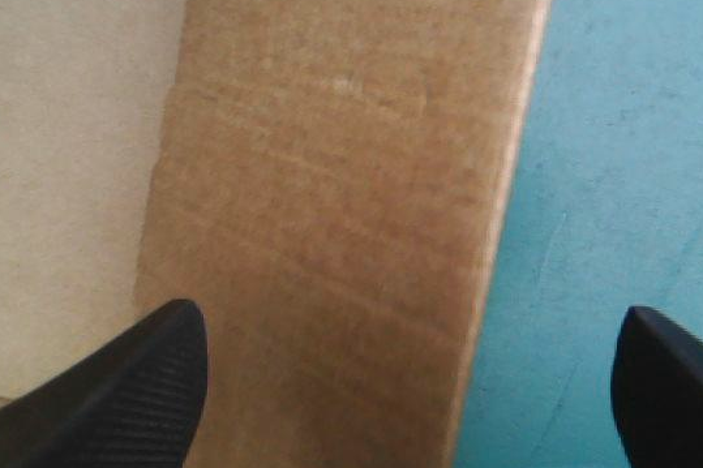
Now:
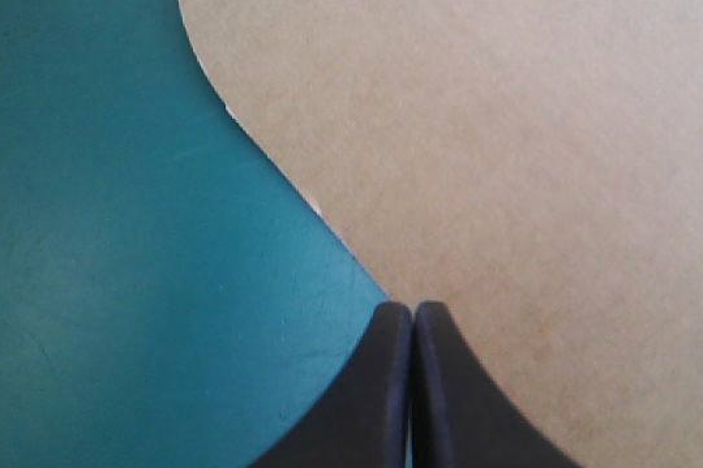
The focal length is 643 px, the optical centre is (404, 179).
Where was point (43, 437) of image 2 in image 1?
out of view
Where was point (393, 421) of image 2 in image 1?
on the gripper
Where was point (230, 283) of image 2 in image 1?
out of view
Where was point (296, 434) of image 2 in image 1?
on the gripper
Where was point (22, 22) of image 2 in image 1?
out of view
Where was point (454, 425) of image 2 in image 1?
on the gripper
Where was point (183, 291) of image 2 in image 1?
out of view
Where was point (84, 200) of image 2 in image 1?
out of view
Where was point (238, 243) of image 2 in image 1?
out of view
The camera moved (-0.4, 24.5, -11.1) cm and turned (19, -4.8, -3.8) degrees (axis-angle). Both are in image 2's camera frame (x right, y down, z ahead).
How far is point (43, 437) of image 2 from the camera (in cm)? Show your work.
Match in image 1: out of view, so can't triangulate
Estimated depth ≈ 26.7 cm
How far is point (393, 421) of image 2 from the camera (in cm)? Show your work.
Match in image 1: it moves with the camera, so can't triangulate
Estimated depth ≈ 8.0 cm
